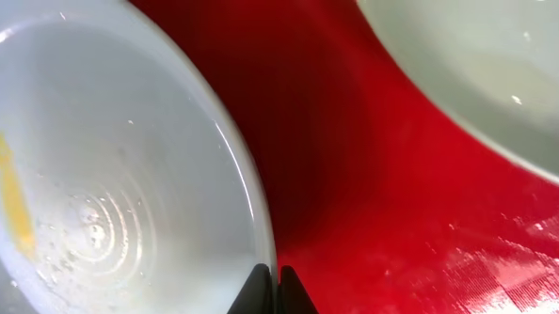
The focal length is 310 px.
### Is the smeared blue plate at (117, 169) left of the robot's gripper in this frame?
yes

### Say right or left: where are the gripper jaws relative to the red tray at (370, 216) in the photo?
left

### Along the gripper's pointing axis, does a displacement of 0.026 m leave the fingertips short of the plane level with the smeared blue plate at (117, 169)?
yes

